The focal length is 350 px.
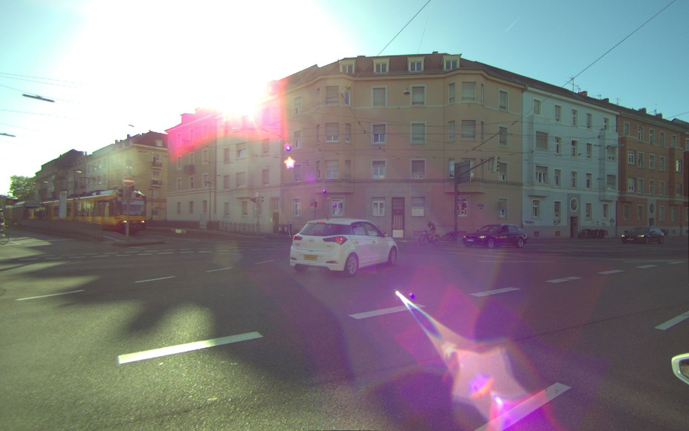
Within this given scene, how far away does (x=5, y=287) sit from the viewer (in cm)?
639

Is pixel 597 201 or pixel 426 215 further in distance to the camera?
pixel 597 201

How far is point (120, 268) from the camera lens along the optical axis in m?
8.98

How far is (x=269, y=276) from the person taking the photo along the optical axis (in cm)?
810

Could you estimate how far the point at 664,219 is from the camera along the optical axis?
51.0 metres

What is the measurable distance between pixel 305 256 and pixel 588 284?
651cm

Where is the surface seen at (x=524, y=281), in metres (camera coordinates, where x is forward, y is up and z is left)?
(8.24, -1.42, -4.13)

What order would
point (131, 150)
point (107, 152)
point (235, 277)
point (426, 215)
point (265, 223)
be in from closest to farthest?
point (235, 277) < point (426, 215) < point (265, 223) < point (131, 150) < point (107, 152)

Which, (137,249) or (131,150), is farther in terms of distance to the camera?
(131,150)

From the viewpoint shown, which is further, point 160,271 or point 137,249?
point 137,249

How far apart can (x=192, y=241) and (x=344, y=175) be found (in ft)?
57.1

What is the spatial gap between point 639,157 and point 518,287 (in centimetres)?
5442

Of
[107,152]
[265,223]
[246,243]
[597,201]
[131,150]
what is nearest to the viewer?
[246,243]

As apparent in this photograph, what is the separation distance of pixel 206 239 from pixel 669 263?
814 inches

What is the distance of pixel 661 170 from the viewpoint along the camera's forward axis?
5052cm

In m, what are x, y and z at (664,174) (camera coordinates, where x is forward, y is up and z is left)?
(51.03, 6.06, -45.90)

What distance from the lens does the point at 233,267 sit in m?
9.32

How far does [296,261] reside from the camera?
8.96 metres

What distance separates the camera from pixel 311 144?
114 ft

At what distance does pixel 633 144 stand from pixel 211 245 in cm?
5498

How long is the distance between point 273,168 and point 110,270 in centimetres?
3091

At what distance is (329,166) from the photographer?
1323 inches

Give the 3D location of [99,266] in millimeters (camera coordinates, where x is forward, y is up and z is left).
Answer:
(9435, -1234, 6617)
